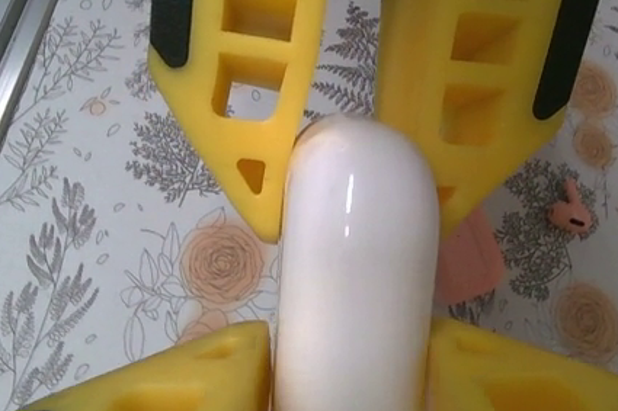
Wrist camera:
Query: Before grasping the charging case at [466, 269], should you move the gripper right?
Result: yes
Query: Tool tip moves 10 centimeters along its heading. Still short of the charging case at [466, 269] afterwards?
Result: yes
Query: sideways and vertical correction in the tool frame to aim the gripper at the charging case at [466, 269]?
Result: right: 6.3 centimeters and down: 10.6 centimeters
